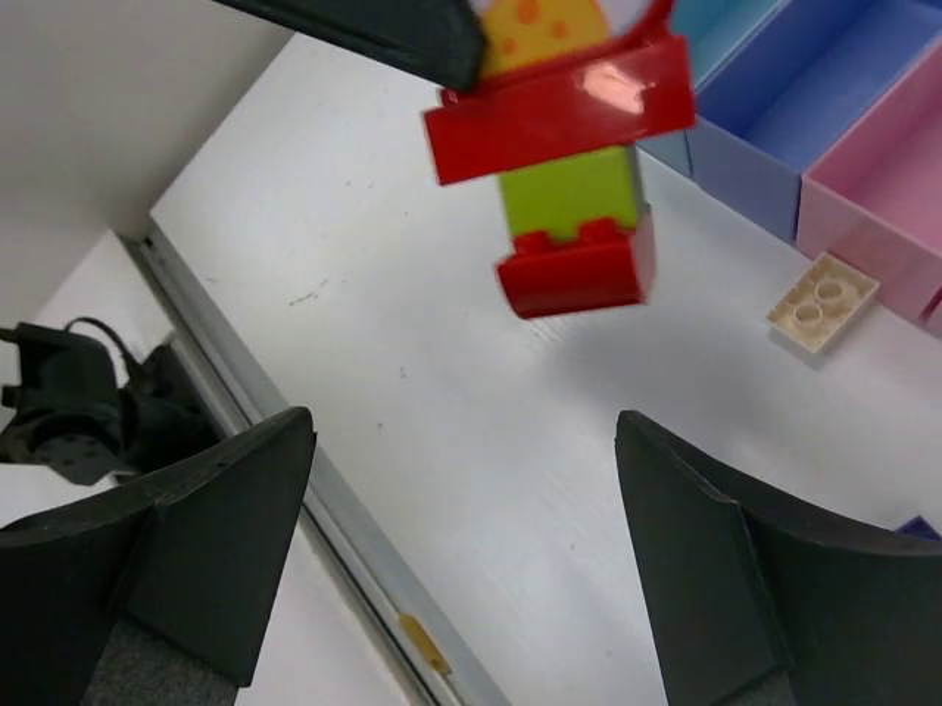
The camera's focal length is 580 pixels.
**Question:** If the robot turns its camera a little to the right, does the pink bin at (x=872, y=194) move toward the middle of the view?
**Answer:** yes

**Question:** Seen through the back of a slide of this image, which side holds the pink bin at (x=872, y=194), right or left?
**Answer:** left

